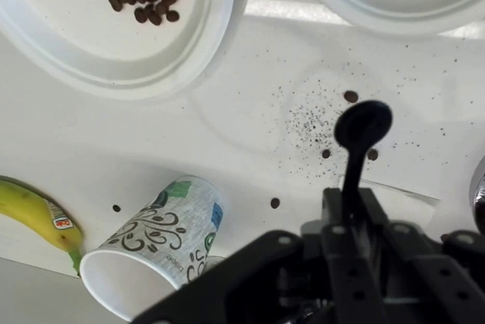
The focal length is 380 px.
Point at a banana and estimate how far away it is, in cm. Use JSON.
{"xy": [8, 199], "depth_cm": 40.9}
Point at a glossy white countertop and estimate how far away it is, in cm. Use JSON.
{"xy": [247, 128], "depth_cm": 31.3}
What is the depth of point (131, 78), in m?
0.300
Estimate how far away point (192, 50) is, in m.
0.268
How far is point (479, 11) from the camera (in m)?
0.213
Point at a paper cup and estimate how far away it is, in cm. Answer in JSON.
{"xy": [165, 222], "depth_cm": 29.9}
